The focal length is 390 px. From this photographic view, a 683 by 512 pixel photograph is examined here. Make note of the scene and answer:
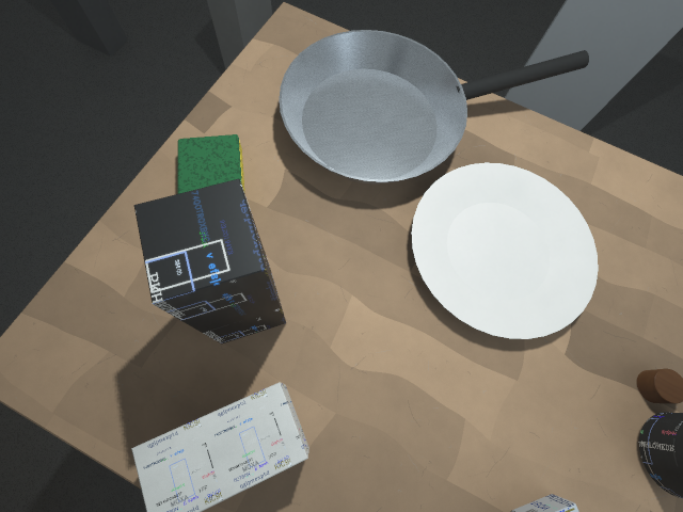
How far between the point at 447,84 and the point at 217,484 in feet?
1.719

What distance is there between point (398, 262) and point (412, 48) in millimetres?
304

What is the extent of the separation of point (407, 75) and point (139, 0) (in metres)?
1.944

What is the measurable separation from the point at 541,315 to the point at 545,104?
55.37 inches

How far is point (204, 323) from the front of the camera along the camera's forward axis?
0.319 metres

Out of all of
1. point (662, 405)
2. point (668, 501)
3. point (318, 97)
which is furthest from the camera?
point (318, 97)

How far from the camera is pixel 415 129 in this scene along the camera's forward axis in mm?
527

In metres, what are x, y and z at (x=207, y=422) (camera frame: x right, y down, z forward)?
(-0.112, 0.139, 0.322)

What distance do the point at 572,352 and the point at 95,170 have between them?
1.708 m

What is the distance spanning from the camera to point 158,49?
1757 millimetres

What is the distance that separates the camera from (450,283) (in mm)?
447

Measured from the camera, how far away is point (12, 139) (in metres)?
1.550

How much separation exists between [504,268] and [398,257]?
0.420 feet

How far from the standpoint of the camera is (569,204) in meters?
0.481

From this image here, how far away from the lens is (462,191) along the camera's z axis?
0.489 m

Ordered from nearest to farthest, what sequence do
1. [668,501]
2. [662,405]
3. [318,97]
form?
[668,501]
[662,405]
[318,97]

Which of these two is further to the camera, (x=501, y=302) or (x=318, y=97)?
(x=318, y=97)

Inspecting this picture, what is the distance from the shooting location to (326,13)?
6.248ft

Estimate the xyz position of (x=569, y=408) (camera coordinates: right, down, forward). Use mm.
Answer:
(246, 164, 417)

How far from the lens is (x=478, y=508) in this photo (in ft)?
1.241

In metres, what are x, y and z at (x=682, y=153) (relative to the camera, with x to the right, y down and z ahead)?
(1.544, -0.466, 1.745)
